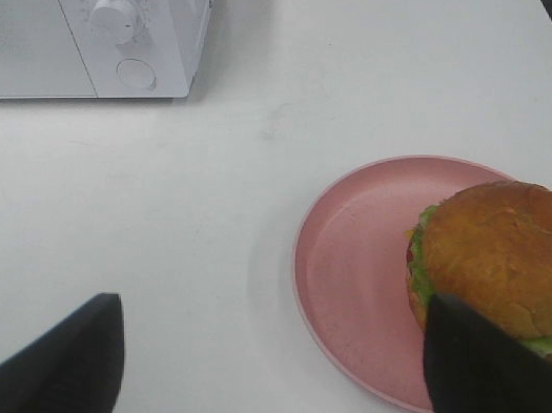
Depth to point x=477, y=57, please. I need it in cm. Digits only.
57.1

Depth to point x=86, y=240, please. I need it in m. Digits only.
0.437

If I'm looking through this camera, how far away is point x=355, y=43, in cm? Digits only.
59.7

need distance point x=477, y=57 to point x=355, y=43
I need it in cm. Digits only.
13.3

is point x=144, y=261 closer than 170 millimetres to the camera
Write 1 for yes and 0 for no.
0

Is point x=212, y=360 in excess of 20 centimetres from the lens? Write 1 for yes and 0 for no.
1

